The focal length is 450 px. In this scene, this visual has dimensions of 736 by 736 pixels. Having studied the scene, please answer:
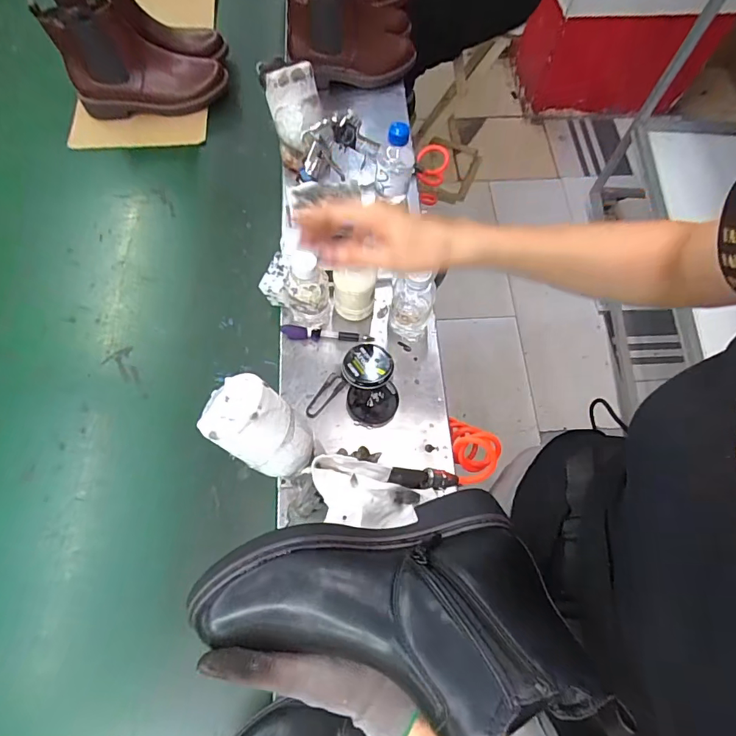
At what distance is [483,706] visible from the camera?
0.239 metres

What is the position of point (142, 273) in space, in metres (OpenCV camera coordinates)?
(-0.368, -0.155, 0.731)

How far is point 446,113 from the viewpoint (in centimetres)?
163.5

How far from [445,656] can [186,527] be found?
0.432 metres

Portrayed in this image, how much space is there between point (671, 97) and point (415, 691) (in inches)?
101.82

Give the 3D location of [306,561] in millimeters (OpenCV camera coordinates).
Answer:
(-41, 130, 301)

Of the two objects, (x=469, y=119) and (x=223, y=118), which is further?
(x=469, y=119)

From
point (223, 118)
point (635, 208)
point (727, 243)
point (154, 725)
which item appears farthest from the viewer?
point (635, 208)

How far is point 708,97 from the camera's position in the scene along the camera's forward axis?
2090mm

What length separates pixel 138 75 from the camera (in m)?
0.817

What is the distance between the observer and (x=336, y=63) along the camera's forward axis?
844 millimetres

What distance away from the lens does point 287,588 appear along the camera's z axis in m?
0.290

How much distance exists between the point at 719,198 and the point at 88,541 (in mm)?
2001

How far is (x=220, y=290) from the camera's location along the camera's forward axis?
0.718 metres

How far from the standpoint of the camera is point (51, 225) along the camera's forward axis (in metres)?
0.754

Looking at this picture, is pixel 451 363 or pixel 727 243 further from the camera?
pixel 451 363

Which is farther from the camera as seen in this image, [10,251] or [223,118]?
[223,118]

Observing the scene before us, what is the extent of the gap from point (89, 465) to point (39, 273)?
0.337 meters

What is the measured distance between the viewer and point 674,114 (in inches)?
80.23

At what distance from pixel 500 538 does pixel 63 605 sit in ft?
1.772

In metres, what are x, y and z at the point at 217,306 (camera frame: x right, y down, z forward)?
(-0.238, -0.098, 0.707)

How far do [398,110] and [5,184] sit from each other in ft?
2.433

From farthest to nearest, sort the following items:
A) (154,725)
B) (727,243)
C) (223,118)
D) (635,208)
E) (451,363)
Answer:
1. (635,208)
2. (451,363)
3. (223,118)
4. (154,725)
5. (727,243)
